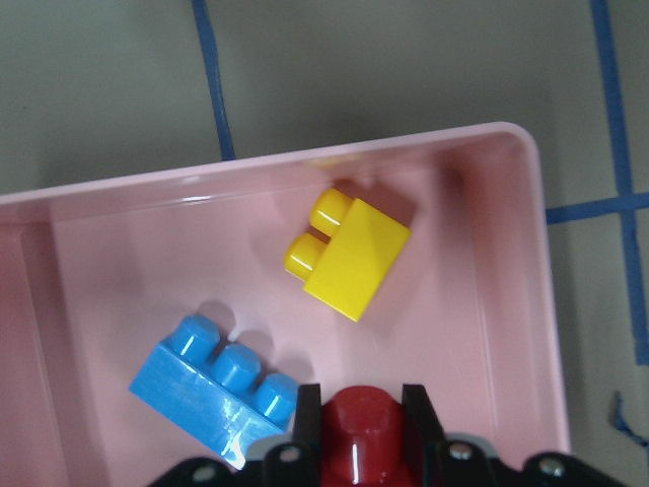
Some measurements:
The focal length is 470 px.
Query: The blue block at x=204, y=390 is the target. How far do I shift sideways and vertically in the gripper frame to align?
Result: left: 3.4 inches and down: 1.8 inches
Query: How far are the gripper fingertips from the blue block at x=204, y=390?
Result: 6.1 inches
